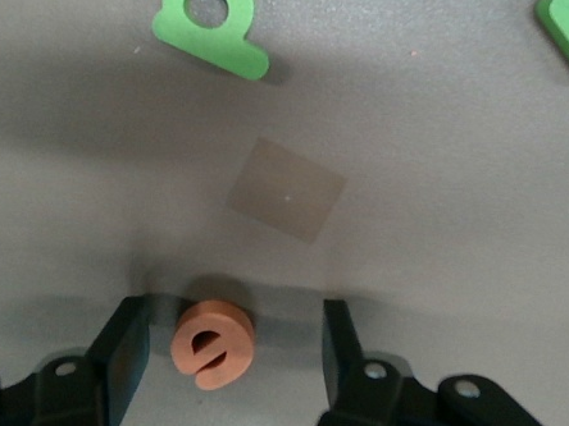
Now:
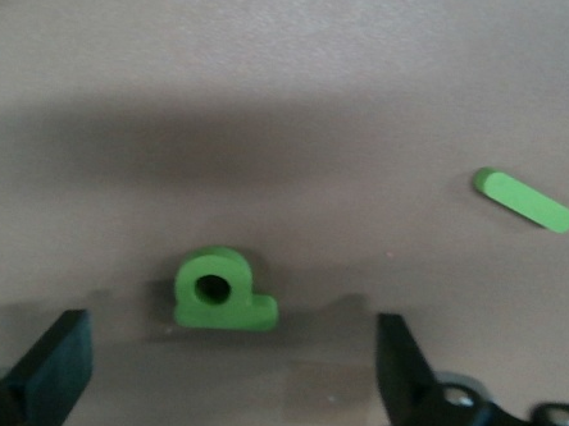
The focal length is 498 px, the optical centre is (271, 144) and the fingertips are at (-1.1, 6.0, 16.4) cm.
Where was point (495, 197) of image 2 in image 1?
[559, 21]
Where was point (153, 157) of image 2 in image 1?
out of view
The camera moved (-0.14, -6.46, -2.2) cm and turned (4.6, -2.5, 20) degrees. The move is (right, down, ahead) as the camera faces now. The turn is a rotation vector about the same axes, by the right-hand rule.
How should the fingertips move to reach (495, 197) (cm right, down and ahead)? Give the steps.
In image 1: (559, 21)
Lens distortion: small
Corrected for the turn = (559, 21) rotated by (-4.6, 2.5, -20) degrees = (528, -35)
Shift in y = -35 - 197 = -232 px
Pixels from centre = -35 - 144 = -179 px
Depth = (focal length * move down - pixels from centre * move ahead) / shift = (498 * (-6.46) - (-179) * (-2.2)) / (-232) = (-3217.08 - 393.8) / (-232) = -3610.88 / (-232) = 15.6 cm
Right of the camera = (x - centre x) * depth / focal length = (495 - 271) * 15.6 / 498 = 7.0 cm
Down from the camera = (y - centre y) * depth / focal length = (197 - 144) * 15.6 / 498 = 1.7 cm
Offset = (right, down, depth) - fingertips = (7.0, 1.7, 15.6) - (-1.1, 6.0, 16.4) = (8.1, -4.3, -0.8) cm
Between the fingers? no
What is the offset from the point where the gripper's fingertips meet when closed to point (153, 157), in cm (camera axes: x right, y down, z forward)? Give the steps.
In image 1: out of view, so can't triangulate
Depth by eye ~ 15.6 cm
Right of the camera = (x - centre x) * depth / focal length = (153 - 271) * 15.6 / 498 = -3.7 cm
Down from the camera = (y - centre y) * depth / focal length = (157 - 144) * 15.6 / 498 = 0.4 cm
Offset = (right, down, depth) - fingertips = (-3.7, 0.4, 15.6) - (-1.1, 6.0, 16.4) = (-2.6, -5.6, -0.8) cm
Between the fingers? no
